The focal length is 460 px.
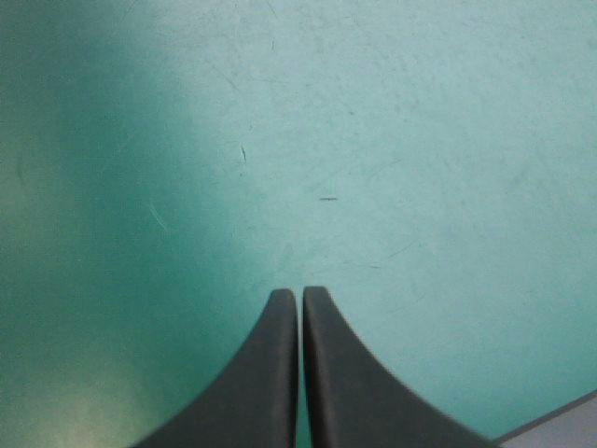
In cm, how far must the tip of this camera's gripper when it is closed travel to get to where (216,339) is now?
10.4

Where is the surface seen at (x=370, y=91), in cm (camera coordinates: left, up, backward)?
(-4.2, 6.0, -25.5)

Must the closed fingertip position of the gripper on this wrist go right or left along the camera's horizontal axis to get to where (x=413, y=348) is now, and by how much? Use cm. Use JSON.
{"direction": "right", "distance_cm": 5.2}

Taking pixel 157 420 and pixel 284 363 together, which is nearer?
pixel 284 363

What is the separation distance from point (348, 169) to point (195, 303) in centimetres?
10.1

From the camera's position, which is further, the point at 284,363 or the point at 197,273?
the point at 197,273

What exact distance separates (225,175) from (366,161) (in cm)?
7.4

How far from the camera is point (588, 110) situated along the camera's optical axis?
0.250 m

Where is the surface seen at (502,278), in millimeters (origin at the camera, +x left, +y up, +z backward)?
(-99, -37, -221)

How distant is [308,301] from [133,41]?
0.219m

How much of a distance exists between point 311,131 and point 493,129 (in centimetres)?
9.7

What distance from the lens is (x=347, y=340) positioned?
0.292 feet

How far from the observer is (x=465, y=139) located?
245 millimetres

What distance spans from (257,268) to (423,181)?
9.5 cm

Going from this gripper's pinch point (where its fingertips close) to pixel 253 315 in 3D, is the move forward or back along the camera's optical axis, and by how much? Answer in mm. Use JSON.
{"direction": "forward", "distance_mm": 95}

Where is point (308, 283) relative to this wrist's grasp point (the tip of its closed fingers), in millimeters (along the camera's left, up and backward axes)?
(-5, -8, -100)

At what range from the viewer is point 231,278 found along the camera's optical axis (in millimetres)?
221

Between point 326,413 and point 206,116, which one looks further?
point 206,116

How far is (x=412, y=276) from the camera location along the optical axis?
0.221 meters

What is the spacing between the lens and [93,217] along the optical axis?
231mm

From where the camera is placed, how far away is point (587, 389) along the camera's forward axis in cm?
20.5

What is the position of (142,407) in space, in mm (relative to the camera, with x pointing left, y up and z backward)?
(66, -90, -202)

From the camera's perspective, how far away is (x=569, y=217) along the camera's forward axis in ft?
0.757

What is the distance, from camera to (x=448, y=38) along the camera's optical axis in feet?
0.873

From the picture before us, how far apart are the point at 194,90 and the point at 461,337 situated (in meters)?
0.185
